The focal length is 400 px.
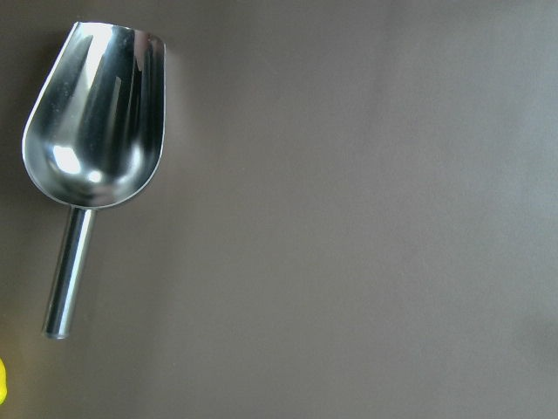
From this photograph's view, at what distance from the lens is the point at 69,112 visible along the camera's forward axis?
298 millimetres

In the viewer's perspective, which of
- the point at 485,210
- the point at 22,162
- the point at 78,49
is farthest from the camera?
the point at 485,210

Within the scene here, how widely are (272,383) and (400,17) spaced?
0.327m

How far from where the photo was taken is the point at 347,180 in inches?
13.37

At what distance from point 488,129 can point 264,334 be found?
259mm

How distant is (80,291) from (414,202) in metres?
0.290

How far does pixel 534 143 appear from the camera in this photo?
1.135 ft

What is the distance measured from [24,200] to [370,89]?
0.974 ft

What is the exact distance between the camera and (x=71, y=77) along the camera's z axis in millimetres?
296

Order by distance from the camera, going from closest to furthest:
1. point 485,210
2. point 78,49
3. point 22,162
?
point 78,49 → point 22,162 → point 485,210

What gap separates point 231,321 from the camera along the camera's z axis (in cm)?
34.4

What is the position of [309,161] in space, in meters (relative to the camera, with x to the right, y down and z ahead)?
(0.024, -0.039, 0.336)

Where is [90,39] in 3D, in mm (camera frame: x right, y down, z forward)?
(-142, -126, 300)

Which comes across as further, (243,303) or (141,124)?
(243,303)

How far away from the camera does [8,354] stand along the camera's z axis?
33.5 cm

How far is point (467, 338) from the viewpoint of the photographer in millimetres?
358

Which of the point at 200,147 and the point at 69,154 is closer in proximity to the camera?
the point at 69,154

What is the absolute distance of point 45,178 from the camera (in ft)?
0.932

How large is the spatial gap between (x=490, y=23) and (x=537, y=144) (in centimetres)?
11.0

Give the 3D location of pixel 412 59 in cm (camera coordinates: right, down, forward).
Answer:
(11.0, -12.3, 33.4)

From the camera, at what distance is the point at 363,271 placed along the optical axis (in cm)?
34.7

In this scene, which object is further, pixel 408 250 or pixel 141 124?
pixel 408 250

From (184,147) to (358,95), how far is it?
150mm
